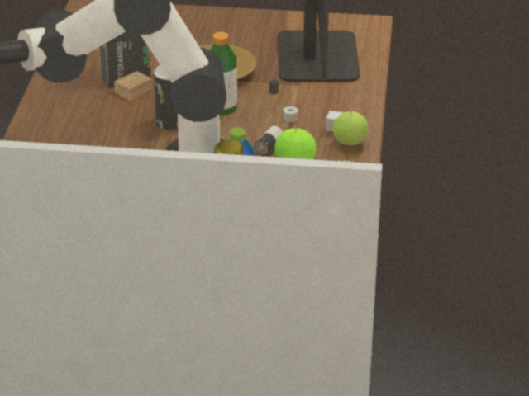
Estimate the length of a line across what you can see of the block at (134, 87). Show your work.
Actual span ≈ 5.0 cm
Endpoints: (128, 75), (138, 96)
Span in the image = √((138 - 128)² + (96 - 75)²) = 23 px
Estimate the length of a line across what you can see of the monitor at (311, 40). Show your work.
Actual span ≈ 16.9 cm
Endpoints: (277, 40), (355, 40)
Span in the image = 355 - 277 = 78 px
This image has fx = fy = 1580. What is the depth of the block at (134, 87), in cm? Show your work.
Depth = focal length × actual span / span in the image = 1580 × 5.0 / 23 = 343.5 cm
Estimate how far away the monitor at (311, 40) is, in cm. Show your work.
Depth = focal length × actual span / span in the image = 1580 × 16.9 / 78 = 342.3 cm
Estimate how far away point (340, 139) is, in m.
3.034
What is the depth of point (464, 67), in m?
4.798
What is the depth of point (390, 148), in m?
4.395
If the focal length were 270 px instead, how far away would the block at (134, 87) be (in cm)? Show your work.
Depth = focal length × actual span / span in the image = 270 × 5.0 / 23 = 58.7 cm
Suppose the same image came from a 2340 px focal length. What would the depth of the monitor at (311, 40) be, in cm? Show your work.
Depth = focal length × actual span / span in the image = 2340 × 16.9 / 78 = 507.0 cm
